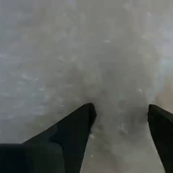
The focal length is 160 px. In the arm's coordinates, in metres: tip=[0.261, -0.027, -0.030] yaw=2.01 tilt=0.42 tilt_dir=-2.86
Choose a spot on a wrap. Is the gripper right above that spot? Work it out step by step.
Wrap: pixel (114, 72)
Where the gripper would land: (124, 113)
Offset right in the picture ≈ -0.008 m
Offset up in the picture ≈ 0.027 m
Picture right, in the arm's axes = (cos(yaw), sin(yaw)) = (cos(2.01), sin(2.01)) = (-0.425, 0.905)
Picture up, in the arm's axes = (-sin(yaw), cos(yaw)) = (-0.905, -0.425)
Move = offset right × picture right + offset up × picture up = -0.008 × (-0.425, 0.905) + 0.027 × (-0.905, -0.425) = (-0.021, -0.019) m
Goal = tip + move = (0.261, -0.027) + (-0.021, -0.019) = (0.240, -0.046) m
Length of the move = √((-0.021)² + (-0.019)²) = 0.028 m
Lined up (within 0.02 m)? 0.028 ≥ 0.02, so no
